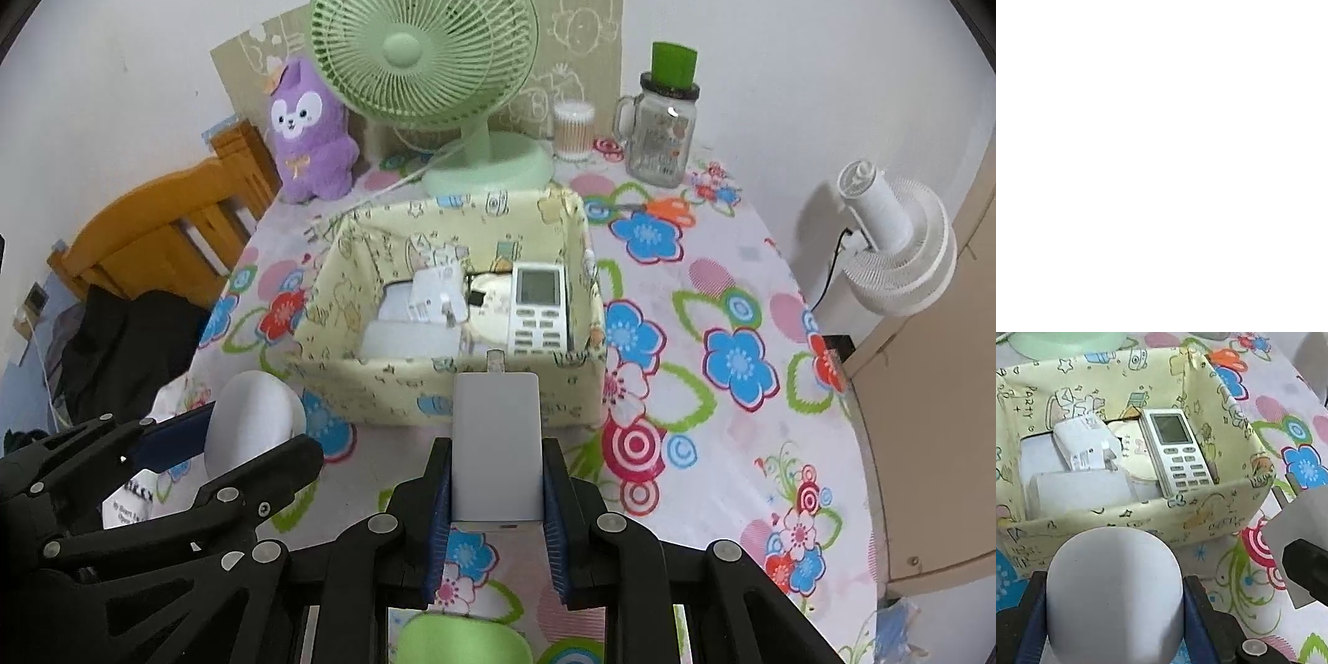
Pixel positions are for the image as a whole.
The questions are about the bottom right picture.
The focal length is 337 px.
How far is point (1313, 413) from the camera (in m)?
0.423
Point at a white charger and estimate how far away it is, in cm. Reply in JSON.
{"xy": [1082, 443], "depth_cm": 28.7}
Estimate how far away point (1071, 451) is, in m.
0.282
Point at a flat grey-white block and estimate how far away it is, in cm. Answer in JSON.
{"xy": [1315, 528], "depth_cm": 12.1}
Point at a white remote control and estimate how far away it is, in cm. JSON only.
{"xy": [1178, 451], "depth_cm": 30.4}
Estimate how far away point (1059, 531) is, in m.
0.198
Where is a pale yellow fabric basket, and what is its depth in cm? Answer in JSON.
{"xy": [1210, 515], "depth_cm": 23.6}
